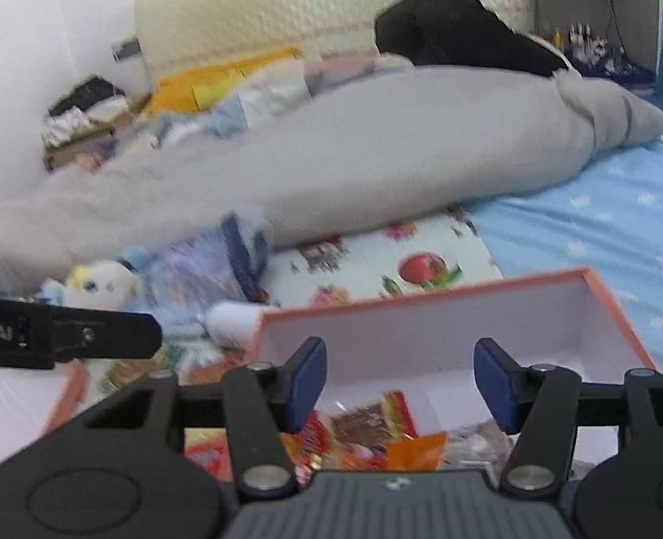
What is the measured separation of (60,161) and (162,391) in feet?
6.844

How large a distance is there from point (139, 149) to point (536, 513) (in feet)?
4.262

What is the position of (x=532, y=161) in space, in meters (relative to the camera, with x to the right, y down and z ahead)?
(0.342, -0.184, 0.703)

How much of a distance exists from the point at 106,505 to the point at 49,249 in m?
0.866

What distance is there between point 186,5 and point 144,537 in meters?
2.137

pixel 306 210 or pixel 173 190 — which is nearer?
pixel 306 210

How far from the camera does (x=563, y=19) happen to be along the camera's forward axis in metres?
1.649

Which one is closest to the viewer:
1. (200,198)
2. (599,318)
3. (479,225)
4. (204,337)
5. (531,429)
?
(531,429)

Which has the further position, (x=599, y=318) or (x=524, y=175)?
(x=524, y=175)

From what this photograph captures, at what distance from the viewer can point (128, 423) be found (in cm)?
8.0

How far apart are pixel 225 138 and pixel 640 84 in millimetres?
1622

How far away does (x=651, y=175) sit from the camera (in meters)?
0.694

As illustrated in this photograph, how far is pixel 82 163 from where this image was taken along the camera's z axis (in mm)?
1172

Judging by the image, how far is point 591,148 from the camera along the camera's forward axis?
0.736 m

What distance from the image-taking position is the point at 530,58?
1014 millimetres

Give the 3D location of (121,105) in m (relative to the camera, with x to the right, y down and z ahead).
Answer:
(-1.002, -0.728, 1.837)

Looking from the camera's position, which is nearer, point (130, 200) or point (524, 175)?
point (524, 175)

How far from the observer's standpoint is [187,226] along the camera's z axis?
71.0 centimetres

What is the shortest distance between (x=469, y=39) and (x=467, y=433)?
3.384 feet

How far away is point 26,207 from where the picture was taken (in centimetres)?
84.4

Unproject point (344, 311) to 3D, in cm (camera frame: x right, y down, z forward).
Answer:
(1.2, 4.1, 43.7)

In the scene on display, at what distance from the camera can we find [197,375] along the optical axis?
1.763 ft

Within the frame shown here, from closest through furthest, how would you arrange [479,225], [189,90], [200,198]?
[479,225] < [200,198] < [189,90]
